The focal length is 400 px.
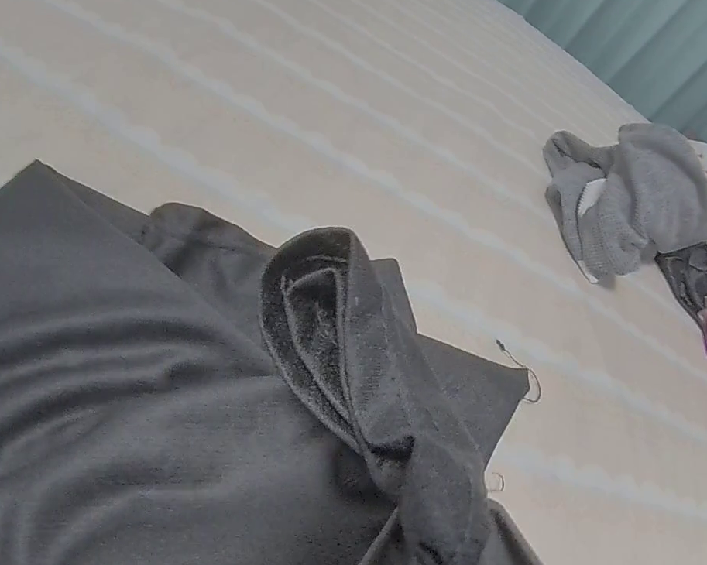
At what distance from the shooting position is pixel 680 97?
1.072 m

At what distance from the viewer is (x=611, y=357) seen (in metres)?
0.267

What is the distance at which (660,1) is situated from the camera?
897 millimetres

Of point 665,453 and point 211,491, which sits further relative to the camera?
point 665,453

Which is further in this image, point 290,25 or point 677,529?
point 290,25

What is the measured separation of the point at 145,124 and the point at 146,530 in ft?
0.721

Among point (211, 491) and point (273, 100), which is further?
point (273, 100)

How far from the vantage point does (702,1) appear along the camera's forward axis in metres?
0.821

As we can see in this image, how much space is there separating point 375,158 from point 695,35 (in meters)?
1.463

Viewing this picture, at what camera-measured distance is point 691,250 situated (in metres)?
0.388

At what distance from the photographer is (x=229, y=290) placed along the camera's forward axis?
184 millimetres

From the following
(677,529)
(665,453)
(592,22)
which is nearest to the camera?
(677,529)

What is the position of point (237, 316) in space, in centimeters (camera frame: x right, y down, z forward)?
(-5.2, 1.5, 17.9)

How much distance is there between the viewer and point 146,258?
174 mm

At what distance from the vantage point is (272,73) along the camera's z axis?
31.2 centimetres

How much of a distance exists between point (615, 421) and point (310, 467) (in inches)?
8.67

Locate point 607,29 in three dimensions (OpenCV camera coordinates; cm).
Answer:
(80.8, -88.8, 105.1)

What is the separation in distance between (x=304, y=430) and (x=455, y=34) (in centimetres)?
62.7

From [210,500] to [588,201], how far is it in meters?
0.371

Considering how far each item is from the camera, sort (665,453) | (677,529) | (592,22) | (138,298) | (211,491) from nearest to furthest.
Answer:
(211,491), (138,298), (677,529), (665,453), (592,22)

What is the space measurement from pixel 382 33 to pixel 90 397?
0.470 metres

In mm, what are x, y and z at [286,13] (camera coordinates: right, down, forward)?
(-81, -277, 381)

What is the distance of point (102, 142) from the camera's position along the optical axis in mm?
218
